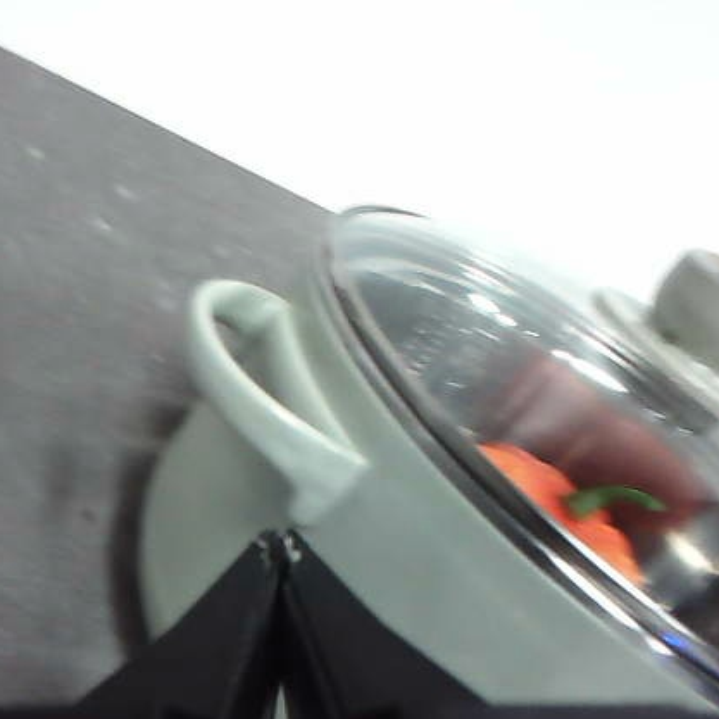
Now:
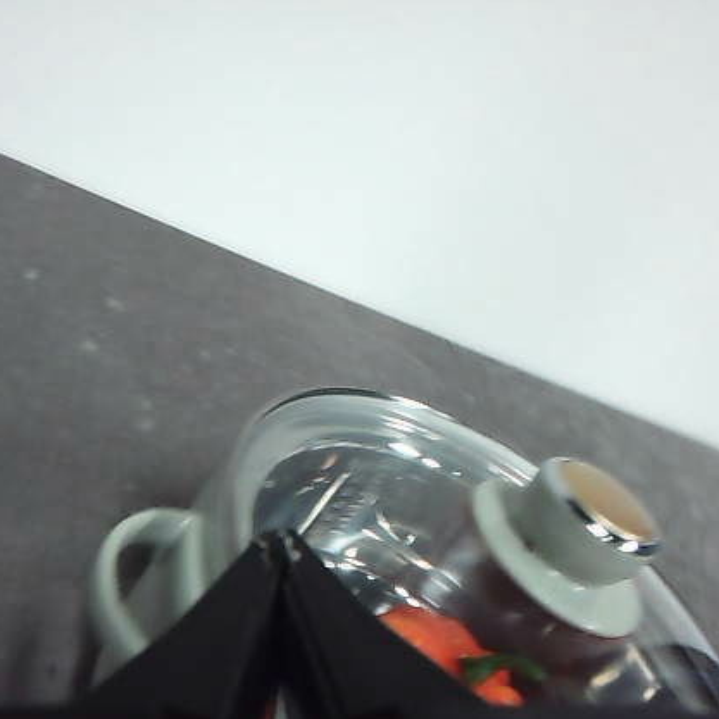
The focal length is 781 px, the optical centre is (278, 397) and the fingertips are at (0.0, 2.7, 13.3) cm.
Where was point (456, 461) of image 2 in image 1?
[531, 319]
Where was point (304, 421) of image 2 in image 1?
[372, 247]
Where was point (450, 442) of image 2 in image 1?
[526, 298]
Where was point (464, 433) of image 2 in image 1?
[539, 285]
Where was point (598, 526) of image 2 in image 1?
out of view
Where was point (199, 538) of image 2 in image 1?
[293, 323]
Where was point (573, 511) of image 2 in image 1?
out of view
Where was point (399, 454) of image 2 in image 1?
[471, 306]
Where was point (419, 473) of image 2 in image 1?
[491, 329]
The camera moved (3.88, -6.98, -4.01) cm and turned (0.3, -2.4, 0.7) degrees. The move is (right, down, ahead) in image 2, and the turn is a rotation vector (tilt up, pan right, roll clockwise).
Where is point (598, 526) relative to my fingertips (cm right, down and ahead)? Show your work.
Same point in image 1: out of view, so can't triangulate
Estimated depth ≈ 25.3 cm
Right of the camera = (x − centre x) × depth / focal length = (598 − 278) × 25.3 / 781 = 10.4 cm
Down from the camera = (y − centre y) × depth / focal length = (526 − 397) × 25.3 / 781 = 4.2 cm
Offset = (right, down, depth) − fingertips = (10.4, 4.2, 25.3) − (0.0, 2.7, 13.3) = (10.4, 1.5, 12.0) cm
Between the fingers? no
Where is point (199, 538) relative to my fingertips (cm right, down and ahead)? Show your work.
Same point in image 1: (293, 323)
Lens distortion: small
Without the rotation = (293, 323) rotated by (-0.3, 2.4, -0.7) degrees = (325, 327)
Parallax in y = 327 − 538 = -211 px
Pixels from centre = 327 − 397 = -70 px
Depth = (focal length × move down − pixels from centre × move ahead) / parallax = (781 × (-6.98) − (-70) × (-4.01)) / (-211) = (-5451.38 − 280.7) / (-211) = -5732.08 / (-211) = 27.2 cm
Right of the camera = (x − centre x) × depth / focal length = (199 − 278) × 27.2 / 781 = -2.8 cm
Down from the camera = (y − centre y) × depth / focal length = (538 − 397) × 27.2 / 781 = 4.9 cm
Offset = (right, down, depth) − fingertips = (-2.8, 4.9, 27.2) − (0.0, 2.7, 13.3) = (-2.8, 2.2, 13.9) cm
Between the fingers? no
